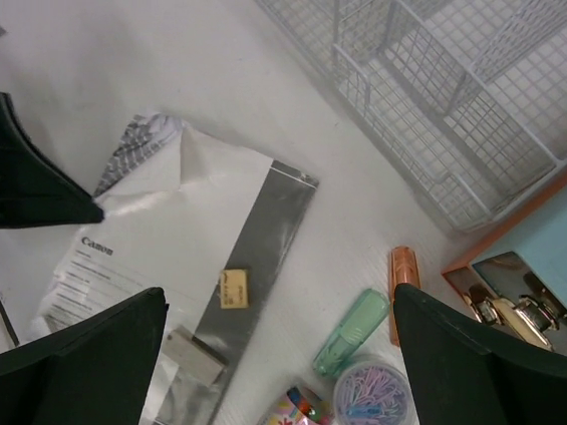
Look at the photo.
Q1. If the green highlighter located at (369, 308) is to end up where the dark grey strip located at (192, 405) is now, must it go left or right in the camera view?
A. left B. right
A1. A. left

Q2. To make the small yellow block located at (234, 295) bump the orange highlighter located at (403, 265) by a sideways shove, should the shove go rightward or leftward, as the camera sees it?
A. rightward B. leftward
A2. A. rightward

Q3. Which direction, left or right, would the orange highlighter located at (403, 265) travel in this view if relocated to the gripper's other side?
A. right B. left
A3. B. left

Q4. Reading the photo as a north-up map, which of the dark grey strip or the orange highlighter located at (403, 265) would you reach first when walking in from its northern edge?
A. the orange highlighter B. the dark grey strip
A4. A. the orange highlighter

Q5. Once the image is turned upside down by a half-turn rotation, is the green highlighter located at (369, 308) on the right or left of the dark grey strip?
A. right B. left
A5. B. left

